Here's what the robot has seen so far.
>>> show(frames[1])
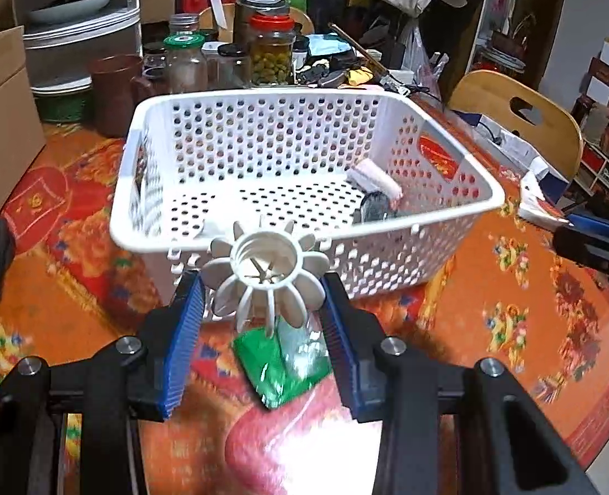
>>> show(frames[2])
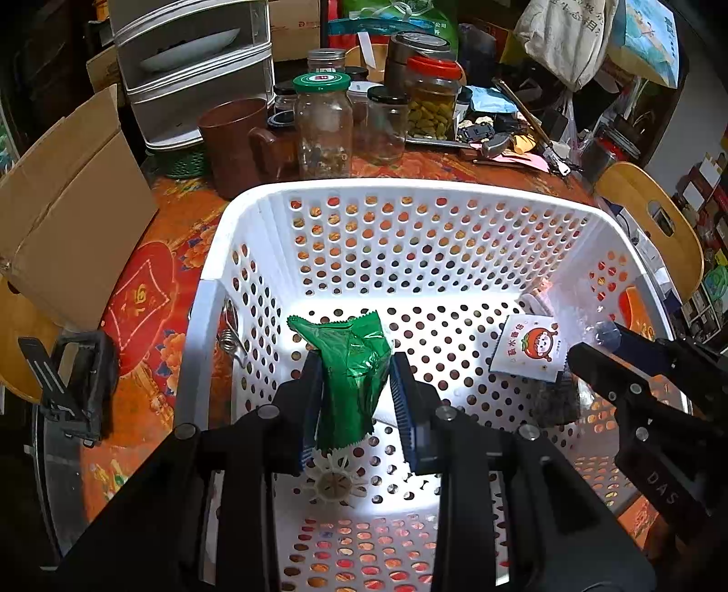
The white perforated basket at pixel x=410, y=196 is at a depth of 16.4cm.
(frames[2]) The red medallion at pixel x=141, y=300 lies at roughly 24.1cm from the camera.
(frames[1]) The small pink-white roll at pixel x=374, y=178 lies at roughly 39.4cm from the camera.
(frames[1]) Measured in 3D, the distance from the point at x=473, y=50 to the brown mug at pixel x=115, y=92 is 230.5cm.
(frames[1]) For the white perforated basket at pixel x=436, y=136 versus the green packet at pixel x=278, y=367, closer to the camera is the green packet.
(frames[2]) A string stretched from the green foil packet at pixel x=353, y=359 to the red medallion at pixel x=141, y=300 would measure 26.3cm.
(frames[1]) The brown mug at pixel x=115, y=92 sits 39.4cm from the camera.
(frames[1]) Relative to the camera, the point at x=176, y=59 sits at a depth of 39.4cm.
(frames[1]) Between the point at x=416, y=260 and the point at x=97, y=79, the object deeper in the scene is the point at x=97, y=79.
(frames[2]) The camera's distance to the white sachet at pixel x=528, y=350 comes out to 19.4cm.
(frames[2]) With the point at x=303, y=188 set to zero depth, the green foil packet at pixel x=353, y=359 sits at -3.0cm.
